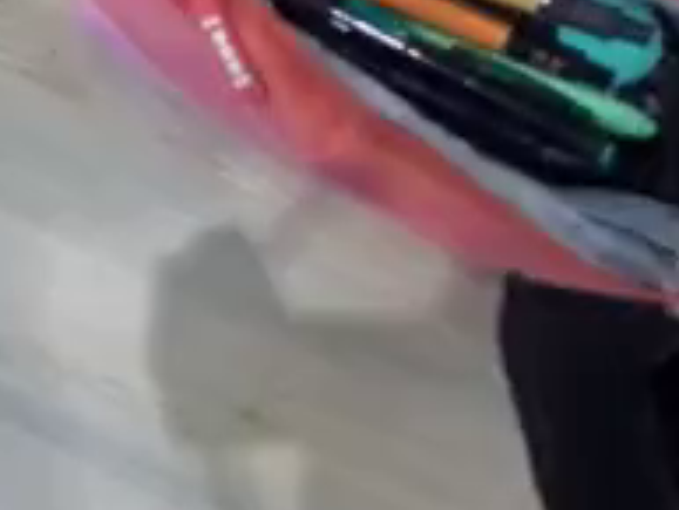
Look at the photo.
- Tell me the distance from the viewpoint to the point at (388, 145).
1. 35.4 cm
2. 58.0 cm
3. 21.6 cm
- 1. 35.4 cm
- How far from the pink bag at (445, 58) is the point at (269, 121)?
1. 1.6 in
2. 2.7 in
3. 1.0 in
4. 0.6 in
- 2. 2.7 in
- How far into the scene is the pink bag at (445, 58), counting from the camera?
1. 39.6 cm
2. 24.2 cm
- 1. 39.6 cm
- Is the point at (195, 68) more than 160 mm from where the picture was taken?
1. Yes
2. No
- 1. Yes
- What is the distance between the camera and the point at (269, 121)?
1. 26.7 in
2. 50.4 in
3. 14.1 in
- 3. 14.1 in
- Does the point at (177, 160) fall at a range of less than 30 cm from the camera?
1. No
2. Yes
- 1. No
